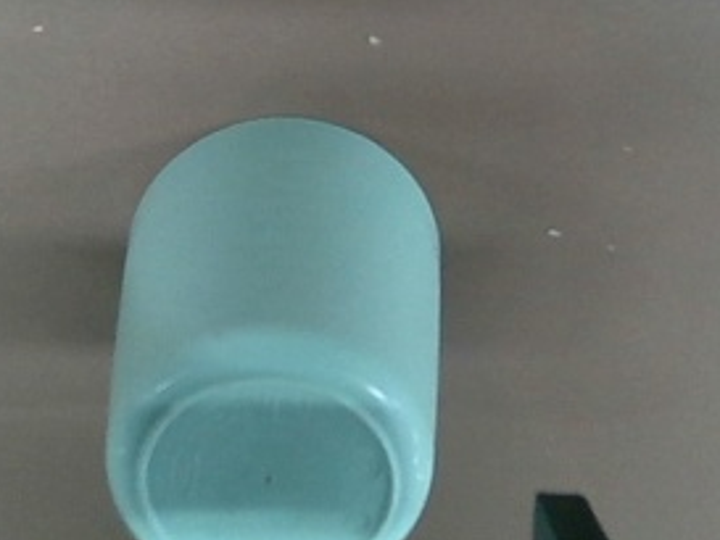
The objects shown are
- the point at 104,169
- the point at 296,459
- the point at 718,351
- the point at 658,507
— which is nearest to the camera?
the point at 296,459

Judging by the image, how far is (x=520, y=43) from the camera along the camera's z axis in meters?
0.227

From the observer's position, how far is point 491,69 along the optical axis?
9.05 inches

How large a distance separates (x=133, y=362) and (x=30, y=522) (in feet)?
0.419

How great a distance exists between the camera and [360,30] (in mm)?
224

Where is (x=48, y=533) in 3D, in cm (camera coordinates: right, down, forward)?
(-8.6, 7.2, 28.7)

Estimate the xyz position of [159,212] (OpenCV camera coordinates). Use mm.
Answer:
(-44, -13, 222)

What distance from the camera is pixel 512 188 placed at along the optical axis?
0.800ft

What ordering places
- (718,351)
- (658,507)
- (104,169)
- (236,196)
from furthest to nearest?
1. (658,507)
2. (718,351)
3. (104,169)
4. (236,196)

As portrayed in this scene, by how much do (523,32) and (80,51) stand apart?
100 mm

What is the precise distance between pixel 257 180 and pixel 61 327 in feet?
0.249

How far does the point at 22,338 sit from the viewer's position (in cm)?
25.8

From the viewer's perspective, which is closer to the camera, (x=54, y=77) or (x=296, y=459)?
(x=296, y=459)

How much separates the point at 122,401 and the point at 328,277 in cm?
4.2

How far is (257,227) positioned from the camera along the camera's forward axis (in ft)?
0.652

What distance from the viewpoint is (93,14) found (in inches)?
8.64

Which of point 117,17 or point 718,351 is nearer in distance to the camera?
point 117,17

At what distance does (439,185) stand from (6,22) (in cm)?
10.6

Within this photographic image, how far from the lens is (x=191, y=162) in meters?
0.230

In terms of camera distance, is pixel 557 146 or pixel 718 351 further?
pixel 718 351

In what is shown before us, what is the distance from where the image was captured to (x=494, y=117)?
23.5 cm

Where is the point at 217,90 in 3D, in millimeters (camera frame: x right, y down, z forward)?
(-33, -41, 229)

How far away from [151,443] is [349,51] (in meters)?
0.100
